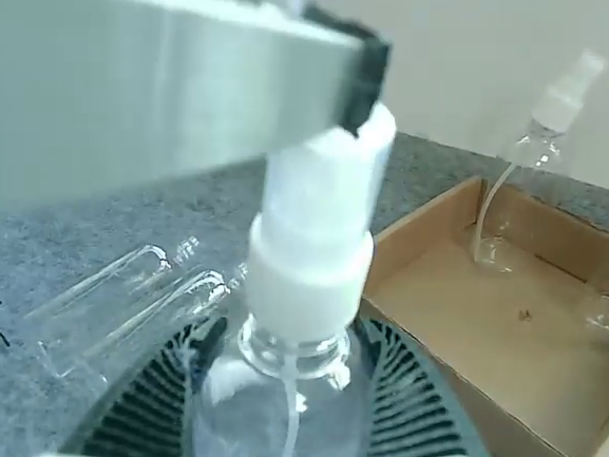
**Question:** is the uncapped bottles at pixel (130, 305) nearer to camera compared to the held bottle at pixel (272, 432)
Yes or no?
**Answer:** No

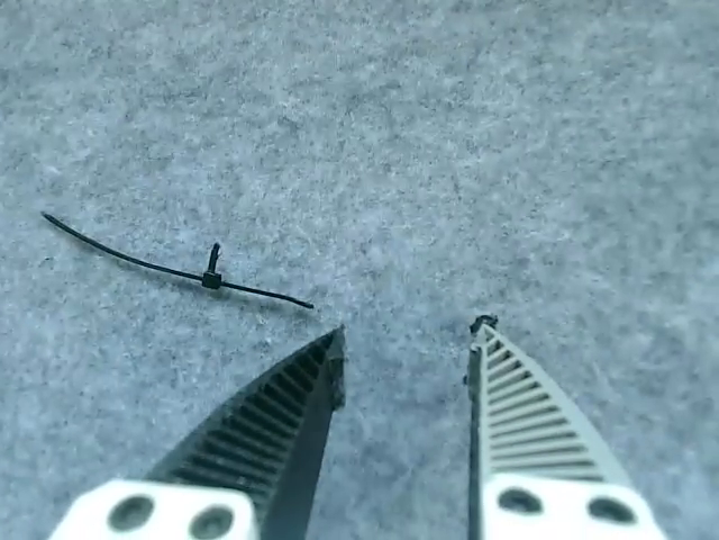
**Question:** is the surface at (689, 141) nearer to camera compared to the surface at (106, 303)
Yes or no?
**Answer:** Yes

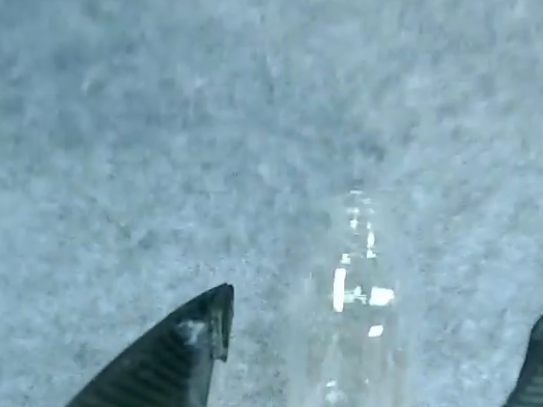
**Question:** is the surface at (412, 246) nearer to camera compared to the surface at (489, 22)
Yes or no?
**Answer:** No

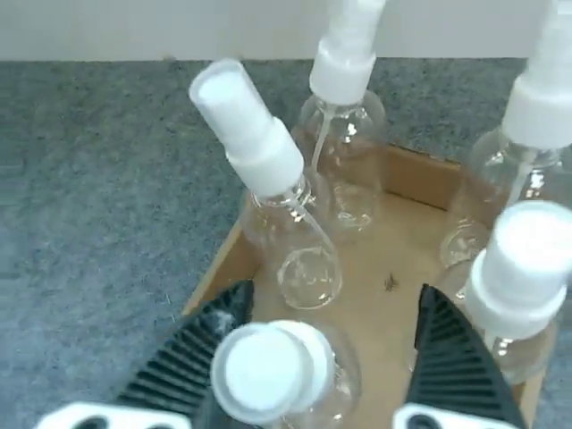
**Question:** is the far-centre bottle at pixel (343, 152) nearer to camera compared to the corner bottle at pixel (497, 179)
Yes or no?
**Answer:** No

